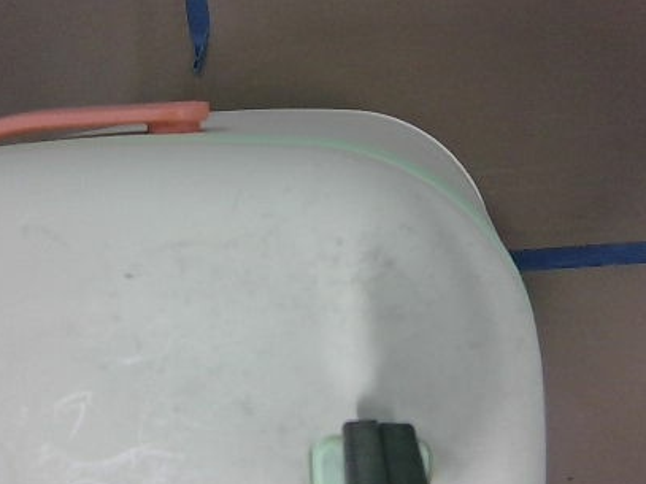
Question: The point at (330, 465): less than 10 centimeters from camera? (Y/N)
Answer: N

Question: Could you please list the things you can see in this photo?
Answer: I can see a large off-white object with pale green trim, a coral-coloured handle-like part, dark gripper-like tips, and strips of blue tape on a brown surface.

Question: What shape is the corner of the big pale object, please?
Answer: Smoothly rounded

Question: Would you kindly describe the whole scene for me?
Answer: A large, scuffed off-white object with a rounded corner and a thin green edge fills much of the view, with a coral-coloured bar along its upper left side. Two dark tips, probably the gripper's, are at the bottom near a pale green part. The background is a plain brown surface marked with blue strips that look like tape.

